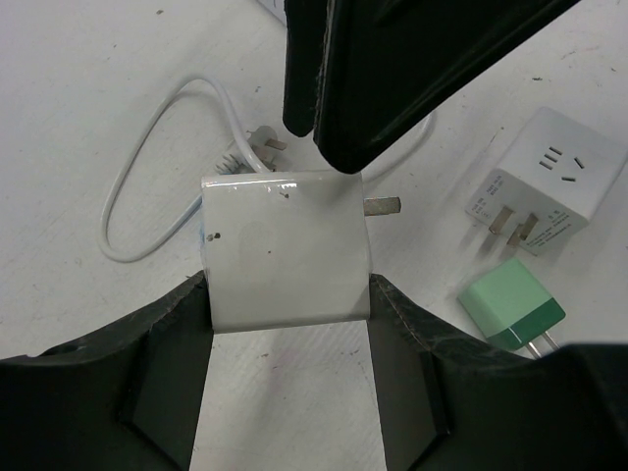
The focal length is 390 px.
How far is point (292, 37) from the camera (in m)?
0.167
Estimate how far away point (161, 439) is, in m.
0.092
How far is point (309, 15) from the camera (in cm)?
16.5
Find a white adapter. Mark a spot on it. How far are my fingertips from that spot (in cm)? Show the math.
Where the fingertips would meet: pixel (292, 282), depth ≈ 14.9 cm
White adapter: pixel (550, 182), depth ≈ 21.8 cm
Ahead = object depth - fingertip depth = 21.8 - 14.9 = 6.9 cm
Right of the fingertips ≈ 14.5 cm
Down from the fingertips ≈ -4.9 cm
Straight-line distance = sqrt(ahead^2 + right^2 + down^2) = sqrt(6.9^2 + 14.5^2 + (-4.9)^2) = 16.8 cm
